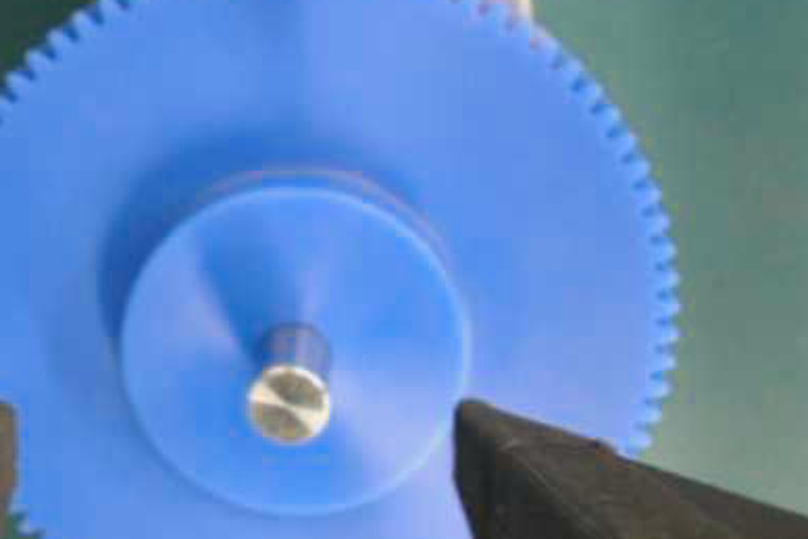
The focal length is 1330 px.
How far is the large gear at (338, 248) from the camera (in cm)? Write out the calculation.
Physical size ≈ 12.4 cm
Edge pixels: (37, 534), (554, 44)
Apparent size = √((554 − 37)² + (534 − 44)²) = 712 px
Depth = focal length × physical size / apparent size = 1330 × 12.4 / 712 = 23.2 cm
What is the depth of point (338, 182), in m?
0.21
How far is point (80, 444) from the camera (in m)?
0.23
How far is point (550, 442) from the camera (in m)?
0.14
